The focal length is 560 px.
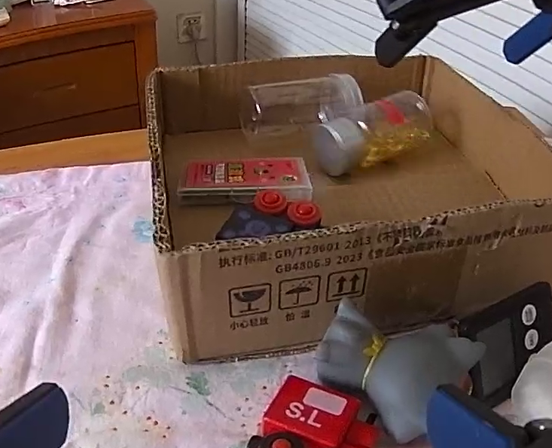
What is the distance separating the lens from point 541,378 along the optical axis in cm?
24.1

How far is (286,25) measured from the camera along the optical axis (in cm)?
130.4

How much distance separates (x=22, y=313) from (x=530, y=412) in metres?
0.288

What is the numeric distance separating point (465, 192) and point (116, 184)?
263mm

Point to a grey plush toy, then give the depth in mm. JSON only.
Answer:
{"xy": [394, 364], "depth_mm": 241}

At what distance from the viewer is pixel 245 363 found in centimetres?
28.2

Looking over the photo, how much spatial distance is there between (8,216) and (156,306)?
15.6 centimetres

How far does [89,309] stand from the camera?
31.4 cm

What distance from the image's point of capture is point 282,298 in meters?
0.267

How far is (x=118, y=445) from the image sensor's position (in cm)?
24.1

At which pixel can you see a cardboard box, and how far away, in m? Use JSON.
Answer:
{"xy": [405, 270], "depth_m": 0.276}

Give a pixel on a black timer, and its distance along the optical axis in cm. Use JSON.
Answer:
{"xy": [510, 345], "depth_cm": 26.7}

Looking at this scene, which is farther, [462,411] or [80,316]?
[80,316]

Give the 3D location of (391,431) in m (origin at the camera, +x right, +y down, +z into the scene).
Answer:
(0.052, 0.091, 0.234)

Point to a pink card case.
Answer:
(243, 180)

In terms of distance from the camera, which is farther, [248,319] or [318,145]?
[318,145]

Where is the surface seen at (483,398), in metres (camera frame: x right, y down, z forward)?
(0.104, 0.085, 0.256)

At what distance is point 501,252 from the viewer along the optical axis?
11.28 inches

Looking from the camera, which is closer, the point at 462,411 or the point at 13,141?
the point at 462,411

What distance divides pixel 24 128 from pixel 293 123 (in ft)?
2.853

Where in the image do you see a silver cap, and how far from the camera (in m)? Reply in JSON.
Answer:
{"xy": [335, 147], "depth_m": 0.392}

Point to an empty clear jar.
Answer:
[303, 105]

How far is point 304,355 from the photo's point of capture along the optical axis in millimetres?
290
